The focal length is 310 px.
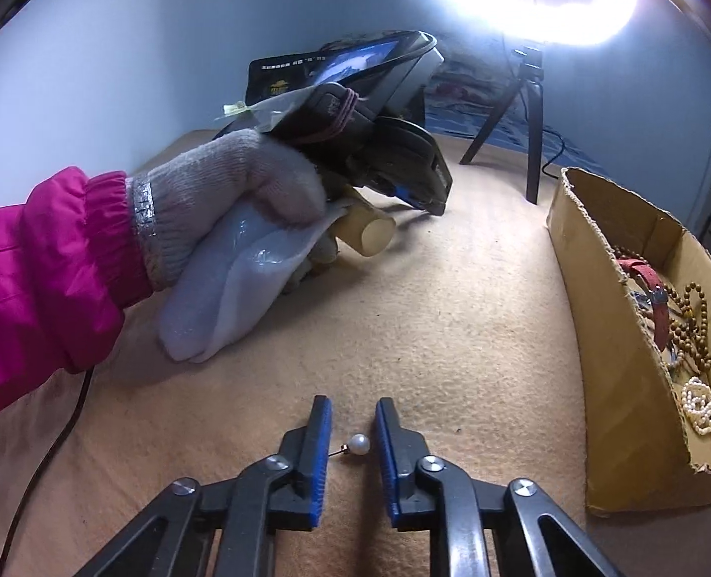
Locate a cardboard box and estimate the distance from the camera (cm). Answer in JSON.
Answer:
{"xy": [609, 337], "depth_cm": 10.3}

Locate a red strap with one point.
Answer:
(654, 297)

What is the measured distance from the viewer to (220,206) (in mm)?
125

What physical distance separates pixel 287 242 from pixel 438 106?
1.023 metres

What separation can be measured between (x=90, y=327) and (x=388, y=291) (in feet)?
0.538

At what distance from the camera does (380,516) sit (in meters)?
0.092

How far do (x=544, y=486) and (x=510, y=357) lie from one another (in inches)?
2.78

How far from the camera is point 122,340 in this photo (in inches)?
6.18

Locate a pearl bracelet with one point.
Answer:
[701, 408]

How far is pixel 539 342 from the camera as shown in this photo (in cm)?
15.1

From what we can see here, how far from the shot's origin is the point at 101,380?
13.3 cm

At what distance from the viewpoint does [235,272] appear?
132 millimetres

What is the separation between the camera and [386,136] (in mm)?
138

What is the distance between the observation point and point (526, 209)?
0.928ft

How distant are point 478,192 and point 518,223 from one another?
69 mm

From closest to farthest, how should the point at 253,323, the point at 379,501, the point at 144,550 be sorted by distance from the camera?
the point at 144,550 → the point at 379,501 → the point at 253,323

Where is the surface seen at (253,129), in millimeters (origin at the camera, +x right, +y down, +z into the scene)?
(-46, -75, 124)

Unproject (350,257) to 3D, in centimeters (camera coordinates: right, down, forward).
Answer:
(-0.3, -2.1, 20.7)

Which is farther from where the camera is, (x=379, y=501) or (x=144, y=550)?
(x=379, y=501)
